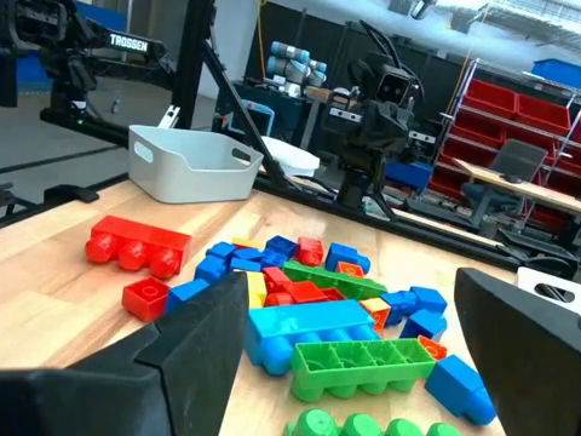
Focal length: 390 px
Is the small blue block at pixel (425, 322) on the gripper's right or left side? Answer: The answer is right.
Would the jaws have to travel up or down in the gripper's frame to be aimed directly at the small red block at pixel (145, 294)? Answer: For pointing at the small red block at pixel (145, 294), the required vertical shift in the gripper's own frame is down.
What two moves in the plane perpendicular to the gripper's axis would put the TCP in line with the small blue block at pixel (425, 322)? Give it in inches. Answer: Move the gripper 4.4 inches to the right and 7.6 inches down.
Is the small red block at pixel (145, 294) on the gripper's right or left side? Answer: The answer is left.
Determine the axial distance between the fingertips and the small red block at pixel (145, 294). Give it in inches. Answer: The small red block at pixel (145, 294): 7.9 inches.
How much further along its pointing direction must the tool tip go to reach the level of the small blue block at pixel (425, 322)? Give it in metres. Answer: 0.258 metres more.
